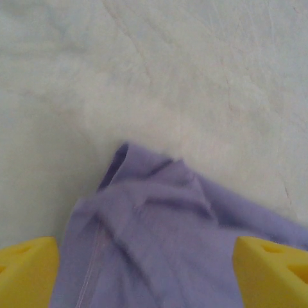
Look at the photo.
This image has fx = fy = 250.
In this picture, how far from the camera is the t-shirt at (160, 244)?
165mm
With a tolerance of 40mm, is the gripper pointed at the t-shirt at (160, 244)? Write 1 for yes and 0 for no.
0
